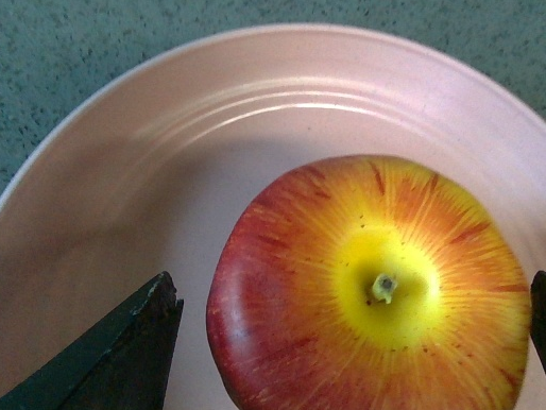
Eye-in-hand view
Q1. Which way should I slide the picture under the crop box to centre the apple seen at (368, 299), right or left?
A1. left

Q2. After spinning the image a full circle, would the plate seen at (128, 161) lie right or left of centre?
A2. left

